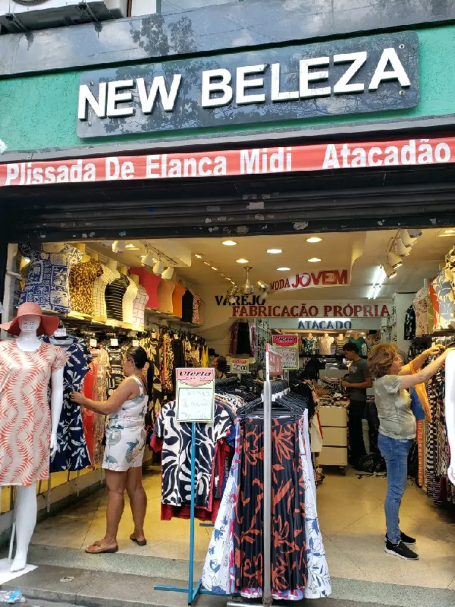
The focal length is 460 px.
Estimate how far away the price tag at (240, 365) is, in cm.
418.1
